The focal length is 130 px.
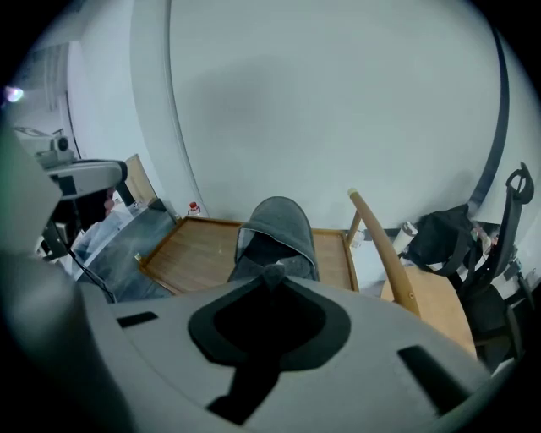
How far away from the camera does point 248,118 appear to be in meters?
0.39

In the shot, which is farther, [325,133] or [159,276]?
[325,133]

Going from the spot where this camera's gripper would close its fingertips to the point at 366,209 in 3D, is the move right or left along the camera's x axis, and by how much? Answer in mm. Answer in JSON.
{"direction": "right", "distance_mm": 232}

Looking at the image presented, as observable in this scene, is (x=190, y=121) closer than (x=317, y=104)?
No

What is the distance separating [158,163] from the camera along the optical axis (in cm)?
39.4

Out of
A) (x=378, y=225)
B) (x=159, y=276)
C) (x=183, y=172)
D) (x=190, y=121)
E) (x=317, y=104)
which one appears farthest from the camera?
(x=183, y=172)

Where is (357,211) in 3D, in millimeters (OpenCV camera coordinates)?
(223, -4, 293)

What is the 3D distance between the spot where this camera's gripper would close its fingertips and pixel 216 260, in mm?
307

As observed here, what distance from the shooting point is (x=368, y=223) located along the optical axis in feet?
0.77

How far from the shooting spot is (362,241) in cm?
50.2

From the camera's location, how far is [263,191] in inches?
21.95

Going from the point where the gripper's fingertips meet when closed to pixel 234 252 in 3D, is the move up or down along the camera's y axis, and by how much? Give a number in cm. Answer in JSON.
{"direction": "down", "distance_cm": 6.7}

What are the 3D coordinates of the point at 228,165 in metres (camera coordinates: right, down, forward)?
(-0.185, -0.206, 0.510)

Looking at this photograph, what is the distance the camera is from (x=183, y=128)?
432mm

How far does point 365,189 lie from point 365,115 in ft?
0.94

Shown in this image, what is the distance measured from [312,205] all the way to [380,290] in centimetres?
52.6

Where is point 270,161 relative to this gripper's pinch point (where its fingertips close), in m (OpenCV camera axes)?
(0.000, -0.254, 0.370)

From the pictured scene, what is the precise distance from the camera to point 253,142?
1.446 feet

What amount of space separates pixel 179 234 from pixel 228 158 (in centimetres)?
37.3

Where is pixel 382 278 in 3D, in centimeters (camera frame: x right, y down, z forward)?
(54.4, 32.2, 46.6)

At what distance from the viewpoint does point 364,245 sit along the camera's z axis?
0.64 metres

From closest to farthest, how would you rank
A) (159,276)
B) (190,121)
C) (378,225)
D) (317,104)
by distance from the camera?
(378,225)
(159,276)
(317,104)
(190,121)

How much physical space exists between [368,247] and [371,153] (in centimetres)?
52.4

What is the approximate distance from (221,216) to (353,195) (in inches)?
24.61

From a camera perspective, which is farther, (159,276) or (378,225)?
(159,276)

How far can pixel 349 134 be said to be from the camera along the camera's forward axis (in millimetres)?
360

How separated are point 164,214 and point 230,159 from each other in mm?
367
